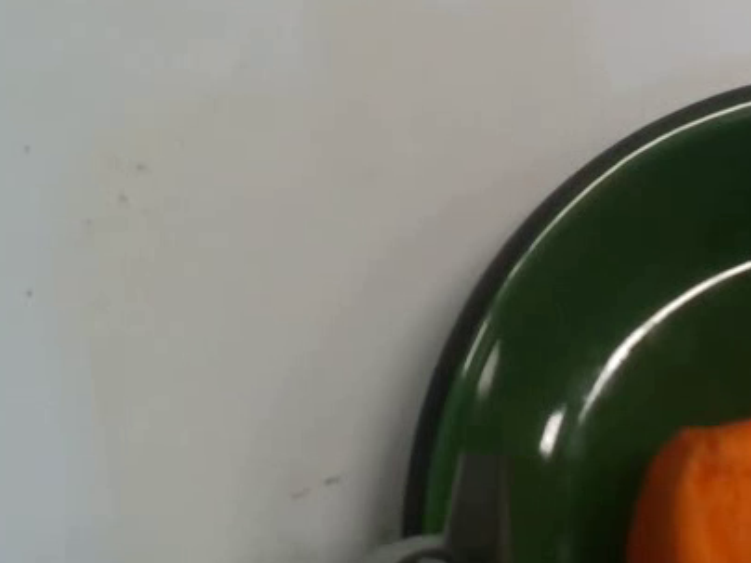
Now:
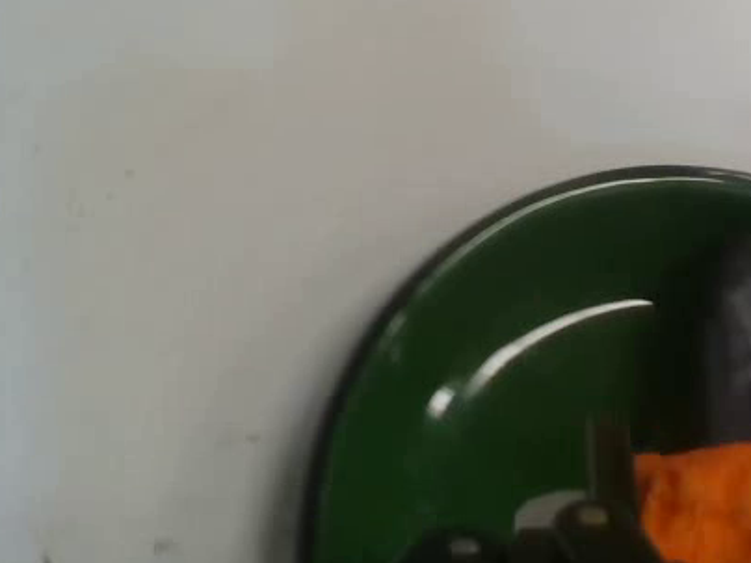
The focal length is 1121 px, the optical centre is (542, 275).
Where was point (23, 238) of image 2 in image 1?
[22, 270]
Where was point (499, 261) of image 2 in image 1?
[608, 224]
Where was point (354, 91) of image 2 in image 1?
[399, 36]
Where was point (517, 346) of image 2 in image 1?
[640, 332]
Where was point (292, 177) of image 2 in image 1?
[338, 152]
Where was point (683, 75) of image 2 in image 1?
out of view
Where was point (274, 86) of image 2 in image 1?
[301, 42]
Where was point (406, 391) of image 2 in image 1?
[513, 404]
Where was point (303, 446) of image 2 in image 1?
[395, 487]
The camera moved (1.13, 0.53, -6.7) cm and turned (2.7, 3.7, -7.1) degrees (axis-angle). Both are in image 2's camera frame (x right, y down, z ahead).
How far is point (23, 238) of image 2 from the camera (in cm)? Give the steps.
Same point in image 1: (22, 270)
Lens distortion: small
Without the rotation = (22, 270) rotated by (-2.7, -3.7, 7.1) degrees = (-67, 252)
Shift in x = -67 − 23 = -90 px
Pixels from centre = -67 − 542 = -609 px
Depth = (focal length × move right − pixels from centre × move ahead) ÷ shift = (1121 × 1.13 − (-609) × (-6.7)) ÷ (-90) = (1266.73 − 4080.3) ÷ (-90) = -2813.57 ÷ (-90) = 31.3 cm
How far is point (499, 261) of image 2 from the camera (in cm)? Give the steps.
Same point in image 1: (608, 224)
Lens distortion: small
Without the rotation = (608, 224) rotated by (-2.7, -3.7, 7.1) degrees = (538, 281)
Shift in x = 538 − 499 = 39 px
Pixels from centre = 538 − 542 = -4 px
Depth = (focal length × move right − pixels from centre × move ahead) ÷ shift = (1121 × 1.13 − (-4) × (-6.7)) ÷ 39 = (1266.73 − 26.8) ÷ 39 = 1239.93 ÷ 39 = 31.8 cm
